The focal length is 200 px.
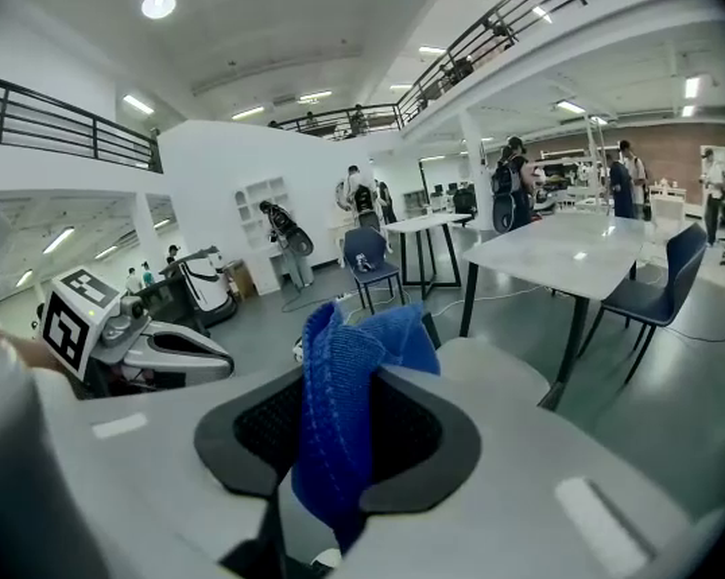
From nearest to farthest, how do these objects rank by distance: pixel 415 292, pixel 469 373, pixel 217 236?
pixel 469 373, pixel 415 292, pixel 217 236

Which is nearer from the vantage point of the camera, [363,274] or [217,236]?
[363,274]

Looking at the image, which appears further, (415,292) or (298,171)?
(298,171)

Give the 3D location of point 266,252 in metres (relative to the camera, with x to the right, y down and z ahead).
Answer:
(-1.606, -0.605, 3.138)

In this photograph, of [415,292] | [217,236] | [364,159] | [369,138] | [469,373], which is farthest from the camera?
[369,138]

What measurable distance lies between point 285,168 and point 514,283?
148.43 inches

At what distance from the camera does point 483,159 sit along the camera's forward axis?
2.938 metres

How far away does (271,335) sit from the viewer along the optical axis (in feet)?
6.783

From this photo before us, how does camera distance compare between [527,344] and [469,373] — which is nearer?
[469,373]

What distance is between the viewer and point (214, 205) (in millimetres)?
2865

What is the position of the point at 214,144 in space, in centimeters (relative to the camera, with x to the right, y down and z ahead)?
(-261.8, -256.1, 256.8)

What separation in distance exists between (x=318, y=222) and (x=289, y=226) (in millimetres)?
922

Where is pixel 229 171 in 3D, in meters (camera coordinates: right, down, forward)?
(-2.313, -2.043, 2.789)

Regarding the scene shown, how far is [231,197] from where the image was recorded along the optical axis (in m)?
2.917

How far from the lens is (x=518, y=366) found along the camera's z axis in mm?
611

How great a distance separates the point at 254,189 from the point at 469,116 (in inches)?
160.43

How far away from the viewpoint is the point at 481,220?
352.2cm

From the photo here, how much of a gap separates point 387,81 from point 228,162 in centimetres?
404.5

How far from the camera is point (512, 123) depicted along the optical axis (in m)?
2.909

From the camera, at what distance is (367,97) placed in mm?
3617

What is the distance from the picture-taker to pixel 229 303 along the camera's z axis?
2.763m

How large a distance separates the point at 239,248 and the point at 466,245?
388.6 centimetres

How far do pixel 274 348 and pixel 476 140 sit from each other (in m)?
4.409
